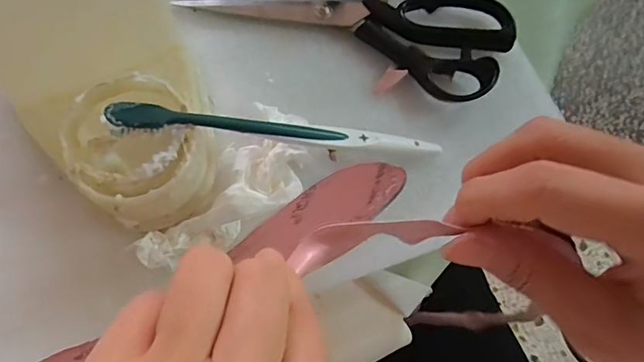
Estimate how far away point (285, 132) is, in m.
0.253
